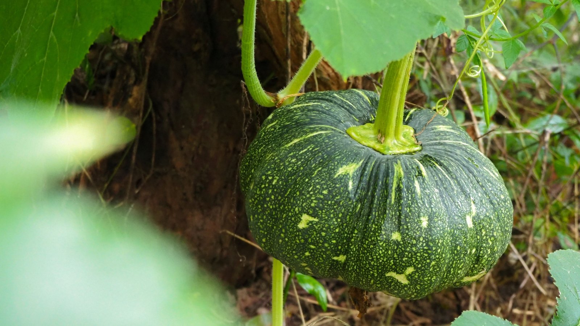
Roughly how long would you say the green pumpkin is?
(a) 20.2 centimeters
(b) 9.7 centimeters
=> a
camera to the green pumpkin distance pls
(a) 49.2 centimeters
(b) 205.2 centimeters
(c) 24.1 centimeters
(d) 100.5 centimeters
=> a
